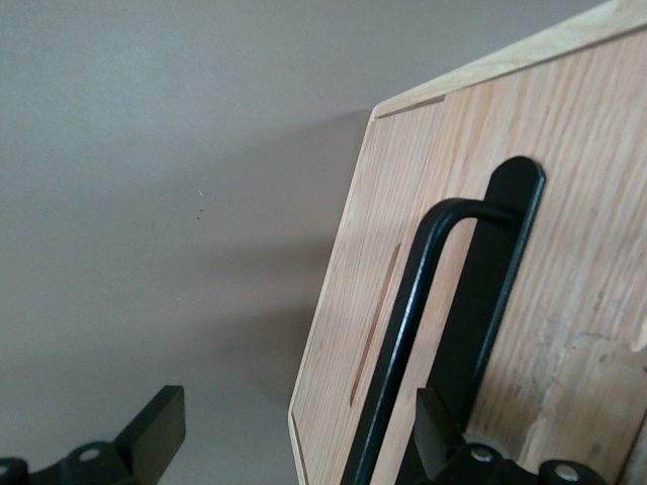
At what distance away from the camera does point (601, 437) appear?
111 millimetres

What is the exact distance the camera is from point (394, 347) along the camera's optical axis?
0.144 meters

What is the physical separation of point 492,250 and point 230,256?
0.276 meters

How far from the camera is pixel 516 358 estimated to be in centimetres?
14.0

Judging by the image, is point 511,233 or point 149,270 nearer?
point 511,233

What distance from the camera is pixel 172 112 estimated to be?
0.343 m

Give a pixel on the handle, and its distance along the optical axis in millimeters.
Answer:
(404, 345), 143 millimeters

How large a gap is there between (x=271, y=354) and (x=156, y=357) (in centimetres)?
11.3

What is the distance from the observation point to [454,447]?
109 mm

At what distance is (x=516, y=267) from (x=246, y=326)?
305mm

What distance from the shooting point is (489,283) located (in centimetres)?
15.3

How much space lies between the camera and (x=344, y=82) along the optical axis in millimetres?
373

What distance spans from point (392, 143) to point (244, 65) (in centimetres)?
15.7

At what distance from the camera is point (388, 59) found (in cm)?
37.8

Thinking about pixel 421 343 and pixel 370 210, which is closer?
pixel 421 343

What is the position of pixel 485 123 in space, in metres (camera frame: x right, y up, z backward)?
(0.076, 0.059, -0.186)

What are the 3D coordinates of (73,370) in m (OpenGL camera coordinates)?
(-0.239, -0.115, -0.368)

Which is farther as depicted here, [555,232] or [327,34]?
[327,34]
